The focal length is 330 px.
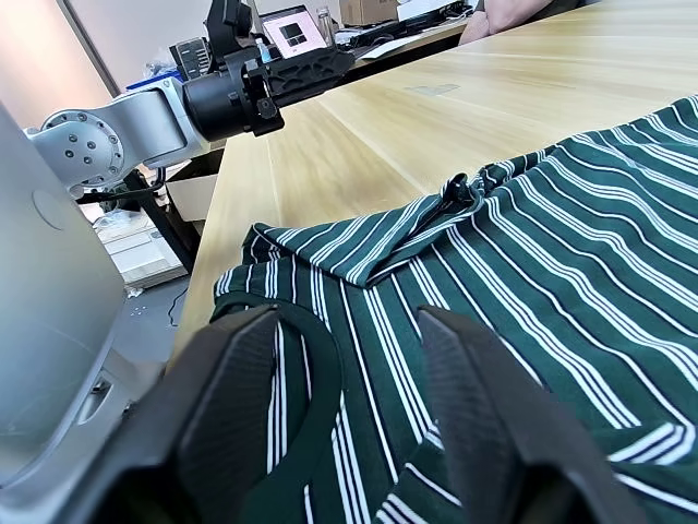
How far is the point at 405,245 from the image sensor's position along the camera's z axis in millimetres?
228

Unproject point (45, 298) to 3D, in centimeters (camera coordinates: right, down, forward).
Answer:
(-12.5, 0.6, 13.6)

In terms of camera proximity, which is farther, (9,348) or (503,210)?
(503,210)

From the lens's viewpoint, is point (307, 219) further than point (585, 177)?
Yes

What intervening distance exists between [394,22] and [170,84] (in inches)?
52.88

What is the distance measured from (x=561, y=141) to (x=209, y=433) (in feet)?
1.089

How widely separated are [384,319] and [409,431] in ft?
0.214

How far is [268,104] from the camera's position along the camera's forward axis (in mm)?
266

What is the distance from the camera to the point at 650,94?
0.328 metres

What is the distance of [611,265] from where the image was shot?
17.6 centimetres

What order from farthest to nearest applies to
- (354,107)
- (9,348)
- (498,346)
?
(354,107)
(9,348)
(498,346)

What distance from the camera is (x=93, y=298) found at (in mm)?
162

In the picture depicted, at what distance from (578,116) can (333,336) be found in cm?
34.5

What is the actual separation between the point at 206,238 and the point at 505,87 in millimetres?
451

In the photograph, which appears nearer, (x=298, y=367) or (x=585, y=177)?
(x=298, y=367)

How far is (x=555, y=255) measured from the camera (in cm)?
19.2

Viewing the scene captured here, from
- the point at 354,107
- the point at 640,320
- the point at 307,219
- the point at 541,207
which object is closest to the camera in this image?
the point at 640,320

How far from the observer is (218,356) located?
69 millimetres

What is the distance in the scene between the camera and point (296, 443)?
14.5cm

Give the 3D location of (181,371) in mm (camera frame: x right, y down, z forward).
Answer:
(-33, 17, 66)

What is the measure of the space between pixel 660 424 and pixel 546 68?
55.1 centimetres

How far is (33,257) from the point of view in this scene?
0.452 feet

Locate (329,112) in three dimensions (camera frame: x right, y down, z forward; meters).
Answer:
(-0.037, -0.328, 0.637)
